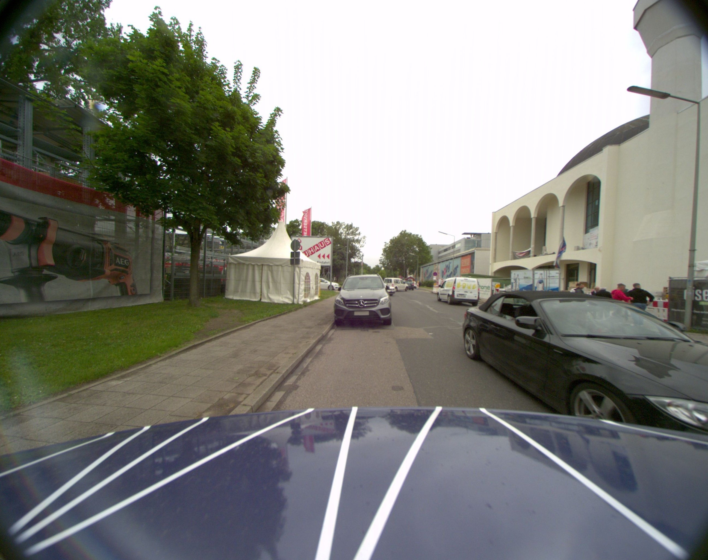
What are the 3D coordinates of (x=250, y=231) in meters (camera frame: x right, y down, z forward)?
(-3.77, -1.84, 8.97)

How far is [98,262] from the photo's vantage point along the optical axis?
798 cm

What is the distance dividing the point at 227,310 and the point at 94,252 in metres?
4.43

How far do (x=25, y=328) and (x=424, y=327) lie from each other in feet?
34.7

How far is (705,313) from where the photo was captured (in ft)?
28.2

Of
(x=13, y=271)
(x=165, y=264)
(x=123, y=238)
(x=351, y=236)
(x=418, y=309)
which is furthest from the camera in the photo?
(x=351, y=236)

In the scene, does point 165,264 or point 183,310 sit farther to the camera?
point 165,264

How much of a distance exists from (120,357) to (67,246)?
5.33 m

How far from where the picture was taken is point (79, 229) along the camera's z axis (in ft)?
24.3

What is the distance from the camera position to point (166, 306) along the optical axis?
33.0ft

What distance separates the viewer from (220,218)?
7.67m

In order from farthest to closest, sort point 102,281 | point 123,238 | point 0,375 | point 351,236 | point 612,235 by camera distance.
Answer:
point 351,236 → point 612,235 → point 123,238 → point 102,281 → point 0,375

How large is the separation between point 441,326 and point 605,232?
18.6m

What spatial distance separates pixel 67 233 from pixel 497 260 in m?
40.1

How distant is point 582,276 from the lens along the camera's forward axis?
2221 cm

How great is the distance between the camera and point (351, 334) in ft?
25.4

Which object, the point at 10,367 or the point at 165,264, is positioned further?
the point at 165,264

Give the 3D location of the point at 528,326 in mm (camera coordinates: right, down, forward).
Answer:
(3306, 834, 4747)

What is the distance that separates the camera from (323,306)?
14.0 m

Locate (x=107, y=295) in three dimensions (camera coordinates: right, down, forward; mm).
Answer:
(-8243, 411, 8253)

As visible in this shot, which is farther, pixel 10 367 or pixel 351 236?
pixel 351 236

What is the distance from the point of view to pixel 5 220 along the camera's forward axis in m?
5.90

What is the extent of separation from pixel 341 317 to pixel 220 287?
9.69 m
